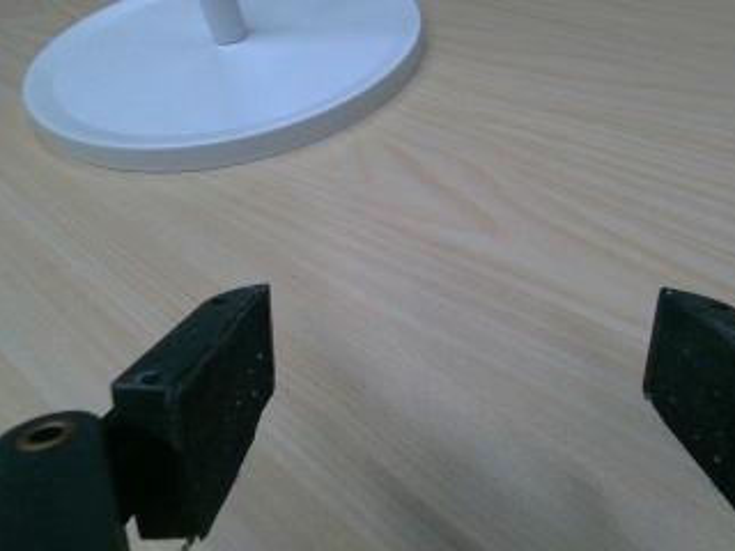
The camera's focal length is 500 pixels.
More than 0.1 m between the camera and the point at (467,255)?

Yes

